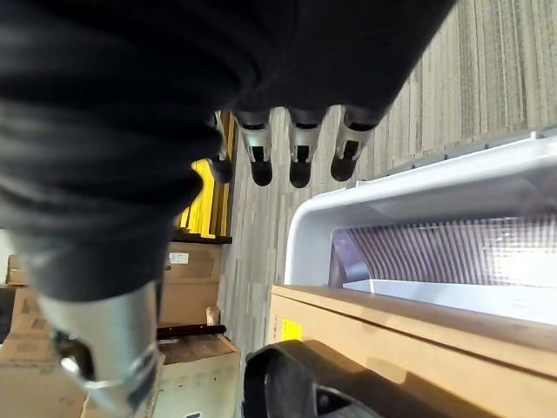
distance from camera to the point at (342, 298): 0.186 m
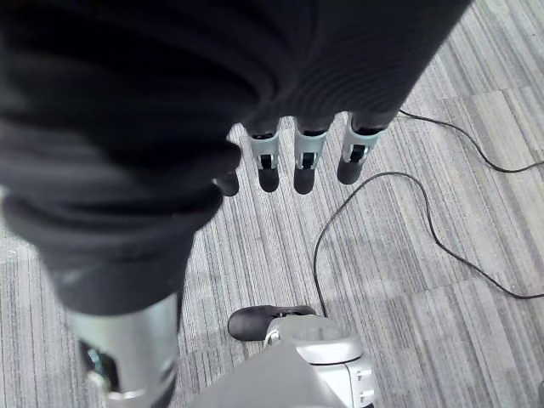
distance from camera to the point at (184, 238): 0.068 m
